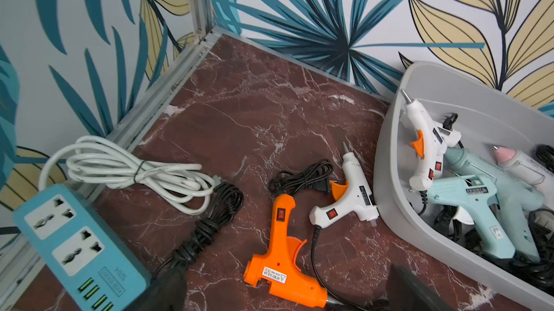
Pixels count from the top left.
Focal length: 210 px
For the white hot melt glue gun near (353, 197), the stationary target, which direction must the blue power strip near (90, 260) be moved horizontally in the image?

right

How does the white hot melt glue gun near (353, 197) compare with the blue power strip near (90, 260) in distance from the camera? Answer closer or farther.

farther

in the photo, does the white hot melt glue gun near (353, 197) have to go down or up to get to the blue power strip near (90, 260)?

down

